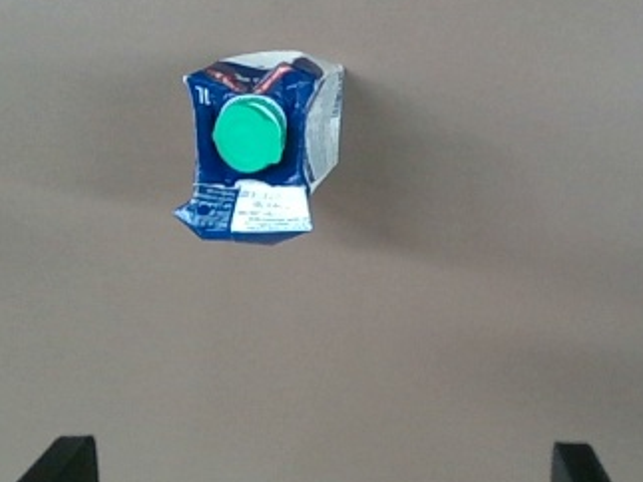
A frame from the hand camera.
The range from the camera to the point at [624, 441] is 0.58 metres.
The camera sees the point at [255, 220] at a depth of 0.36 metres.
Looking through the camera, the point at [319, 297] is about 0.57 metres away.
